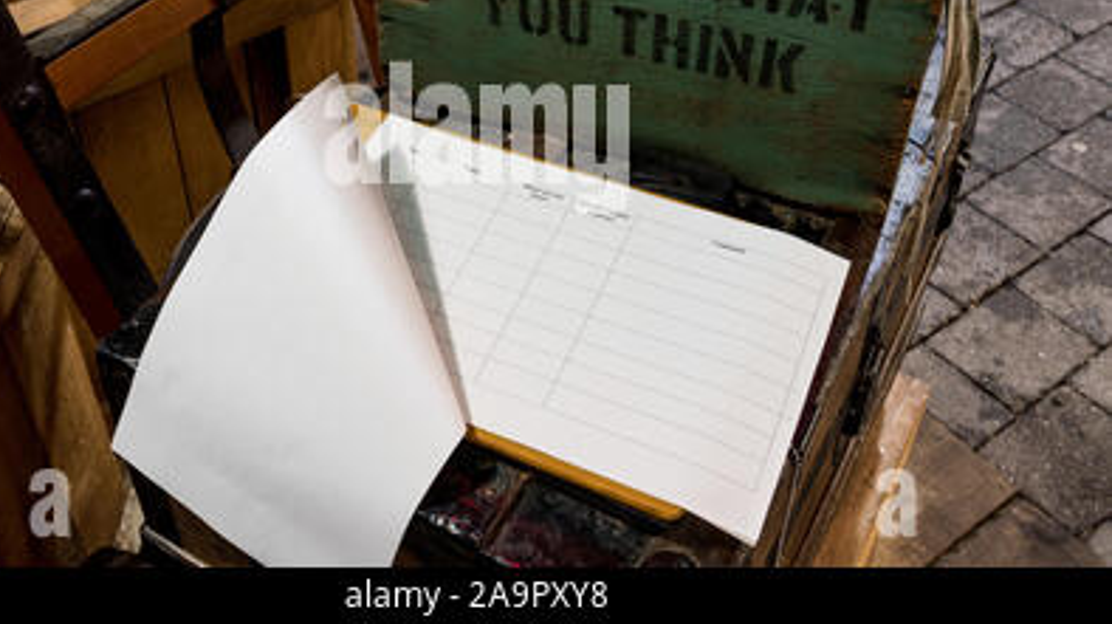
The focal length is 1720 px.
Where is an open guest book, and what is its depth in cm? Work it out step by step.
Position in the image: (467, 343)
Endpoints: (145, 354), (828, 326)
Size in pixels = √((828 - 145)² + (354 - 326)²) = 684 px
Actual size ≈ 35.1 cm
Distance = focal length × actual size / size in pixels = 1720 × 35.1 / 684 = 88.3 cm
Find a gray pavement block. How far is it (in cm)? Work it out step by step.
Position in the image: (1011, 348)
Endpoints: (935, 334), (1093, 354)
Size in pixels = √((1093 - 935)² + (354 - 334)²) = 159 px
Actual size ≈ 16.3 cm
Distance = focal length × actual size / size in pixels = 1720 × 16.3 / 159 = 176.3 cm
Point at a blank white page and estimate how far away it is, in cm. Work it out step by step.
Position in the image: (297, 362)
Endpoints: (292, 560), (314, 91)
Size in pixels = √((314 - 292)² + (560 - 91)²) = 470 px
Actual size ≈ 23.5 cm
Distance = focal length × actual size / size in pixels = 1720 × 23.5 / 470 = 86.0 cm
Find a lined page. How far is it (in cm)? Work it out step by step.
Position in the image: (613, 320)
Endpoints: (371, 151), (794, 427)
Size in pixels = √((794 - 371)² + (427 - 151)²) = 505 px
Actual size ≈ 27.1 cm
Distance = focal length × actual size / size in pixels = 1720 × 27.1 / 505 = 92.3 cm
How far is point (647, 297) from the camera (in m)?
0.933
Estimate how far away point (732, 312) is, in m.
0.924
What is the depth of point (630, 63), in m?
1.092
